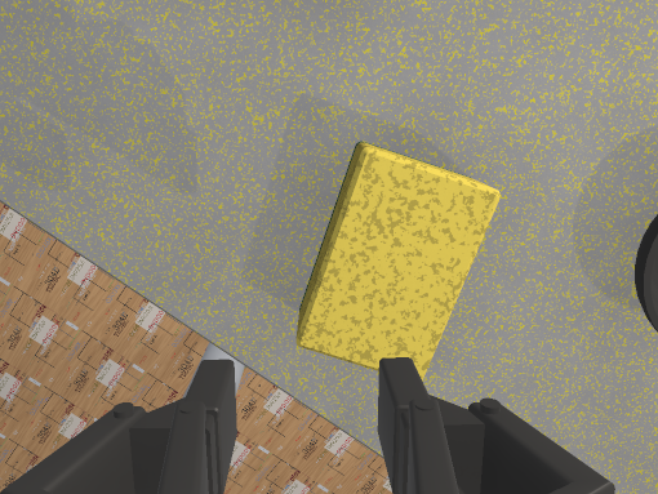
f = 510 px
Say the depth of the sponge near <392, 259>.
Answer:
The camera is 210 millimetres from the sponge near <392, 259>.
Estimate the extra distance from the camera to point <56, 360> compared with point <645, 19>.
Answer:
I'd say 915 millimetres.
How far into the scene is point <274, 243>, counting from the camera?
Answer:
248 millimetres, roughly.
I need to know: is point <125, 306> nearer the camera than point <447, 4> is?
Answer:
No.
